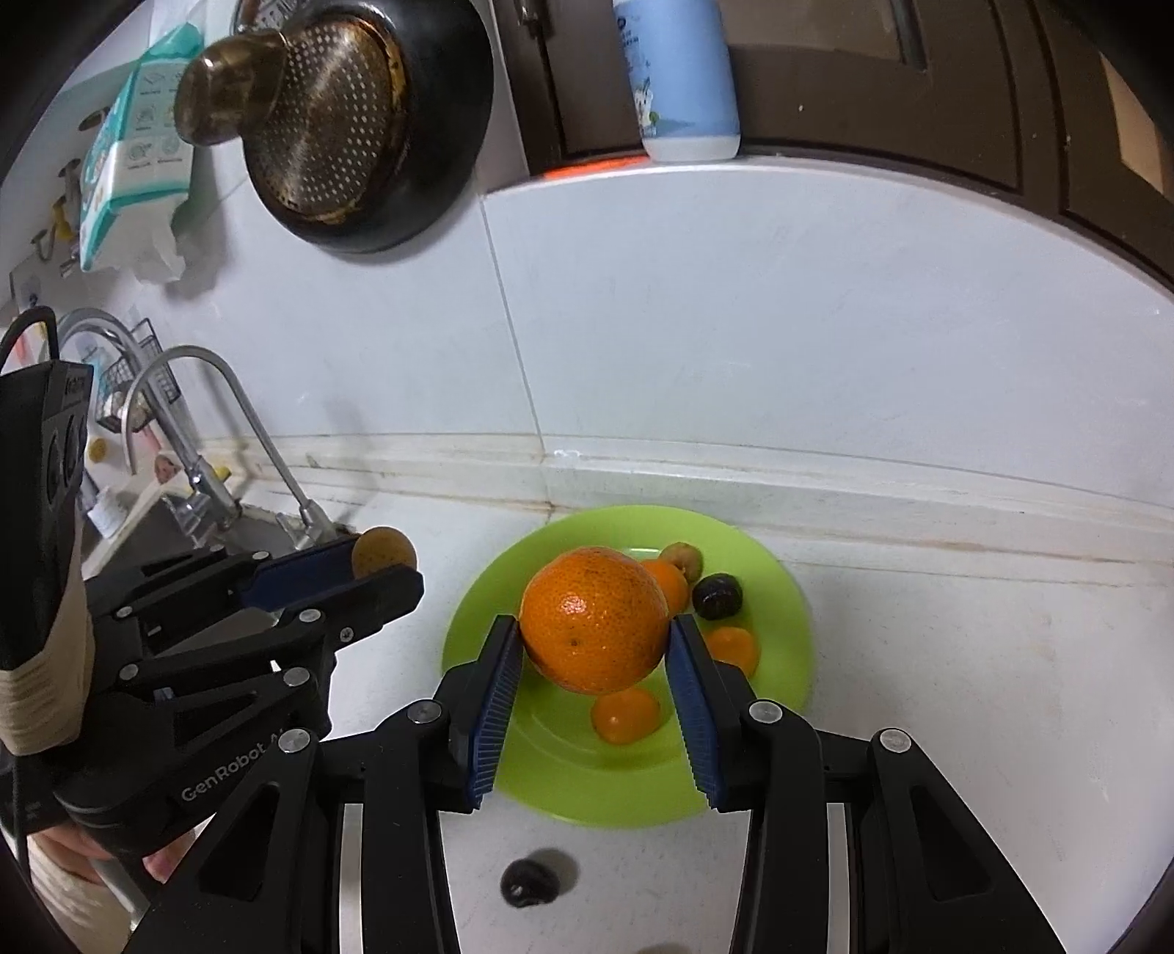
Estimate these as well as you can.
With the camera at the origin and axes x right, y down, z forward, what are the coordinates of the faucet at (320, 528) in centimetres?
(-26.0, 2.2, 37.4)
